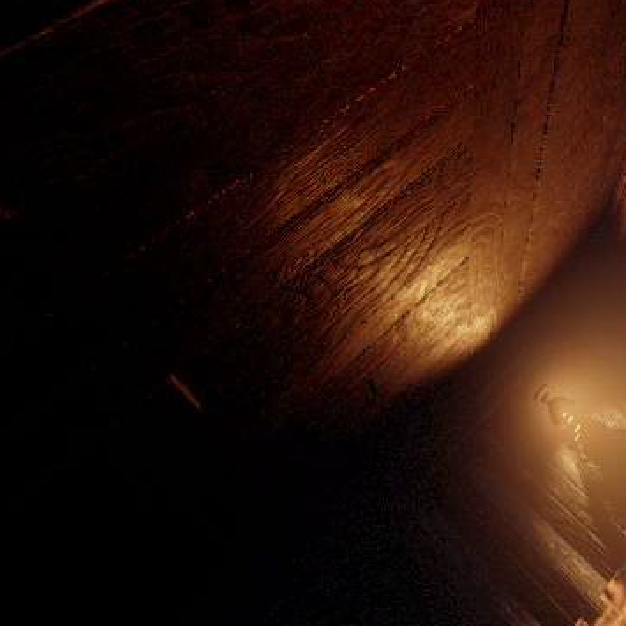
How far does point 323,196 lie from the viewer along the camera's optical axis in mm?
2014

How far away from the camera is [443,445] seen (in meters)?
5.41

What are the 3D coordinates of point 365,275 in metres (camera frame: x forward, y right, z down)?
(2.59, 0.25, -0.18)

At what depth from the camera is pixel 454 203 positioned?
8.85 feet

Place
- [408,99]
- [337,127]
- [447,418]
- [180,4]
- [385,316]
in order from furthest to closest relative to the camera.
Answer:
[447,418]
[385,316]
[408,99]
[337,127]
[180,4]

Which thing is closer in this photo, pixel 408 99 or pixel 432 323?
pixel 408 99

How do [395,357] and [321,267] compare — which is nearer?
[321,267]

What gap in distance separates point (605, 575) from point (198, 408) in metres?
4.01

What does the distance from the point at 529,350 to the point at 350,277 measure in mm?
3714

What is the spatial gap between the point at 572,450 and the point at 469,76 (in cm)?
415

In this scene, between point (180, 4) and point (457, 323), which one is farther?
point (457, 323)

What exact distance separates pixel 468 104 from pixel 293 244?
95 centimetres

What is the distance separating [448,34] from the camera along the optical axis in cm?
185

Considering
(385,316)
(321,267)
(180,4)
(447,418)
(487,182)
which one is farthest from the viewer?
(447,418)

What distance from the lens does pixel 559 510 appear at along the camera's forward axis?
5004mm

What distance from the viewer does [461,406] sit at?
5.30m

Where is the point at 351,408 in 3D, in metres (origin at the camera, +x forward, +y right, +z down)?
(3.51, 0.25, 0.55)

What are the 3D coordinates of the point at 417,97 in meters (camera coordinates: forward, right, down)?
(1.98, 0.39, -0.80)

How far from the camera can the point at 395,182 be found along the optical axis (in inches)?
88.6

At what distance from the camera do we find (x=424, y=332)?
3.52m

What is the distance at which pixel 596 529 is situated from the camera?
488 cm

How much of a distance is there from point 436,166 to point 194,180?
3.93ft

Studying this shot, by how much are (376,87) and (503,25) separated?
0.68m
